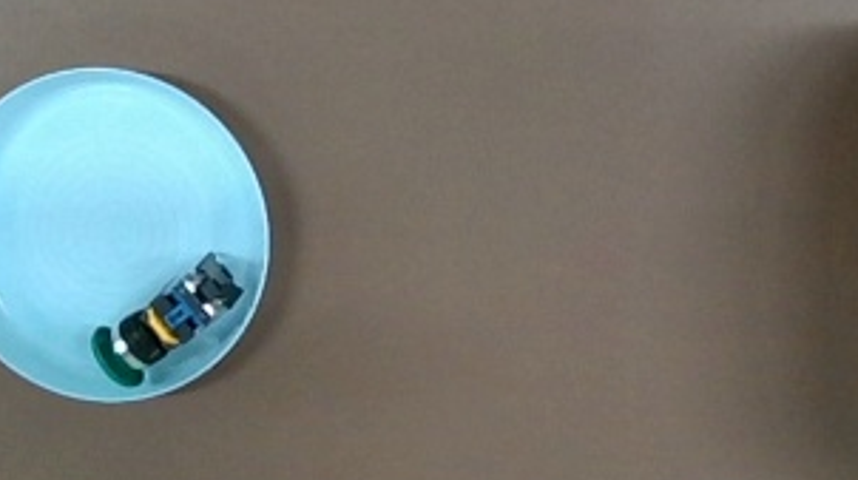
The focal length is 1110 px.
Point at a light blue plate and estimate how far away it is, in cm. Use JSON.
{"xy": [100, 180], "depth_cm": 61.1}
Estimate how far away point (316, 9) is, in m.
0.596
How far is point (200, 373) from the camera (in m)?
0.593
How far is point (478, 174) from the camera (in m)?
0.597
